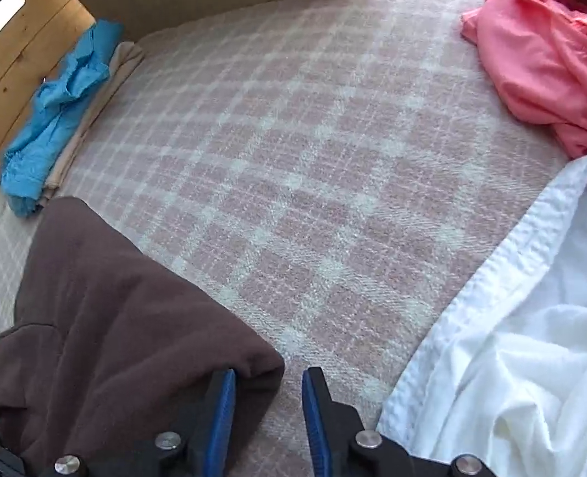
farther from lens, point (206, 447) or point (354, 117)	Point (354, 117)
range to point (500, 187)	144 millimetres
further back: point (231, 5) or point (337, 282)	Point (231, 5)
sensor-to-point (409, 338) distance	134 millimetres
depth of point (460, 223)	145 millimetres
